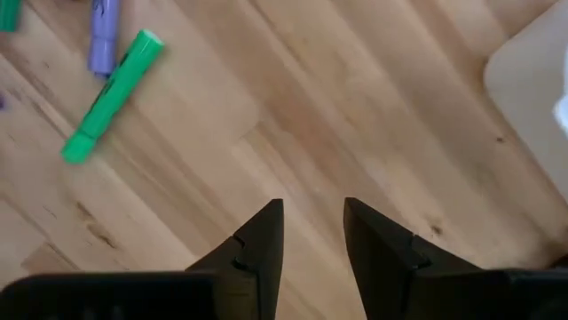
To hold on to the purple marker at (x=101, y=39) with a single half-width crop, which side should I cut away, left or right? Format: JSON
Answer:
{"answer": "right"}
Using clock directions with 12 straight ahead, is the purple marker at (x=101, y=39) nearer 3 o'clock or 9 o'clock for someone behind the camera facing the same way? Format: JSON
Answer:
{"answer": "9 o'clock"}
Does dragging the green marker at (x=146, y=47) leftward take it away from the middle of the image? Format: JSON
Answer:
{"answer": "yes"}
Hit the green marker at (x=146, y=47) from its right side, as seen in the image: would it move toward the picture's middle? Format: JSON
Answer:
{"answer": "no"}
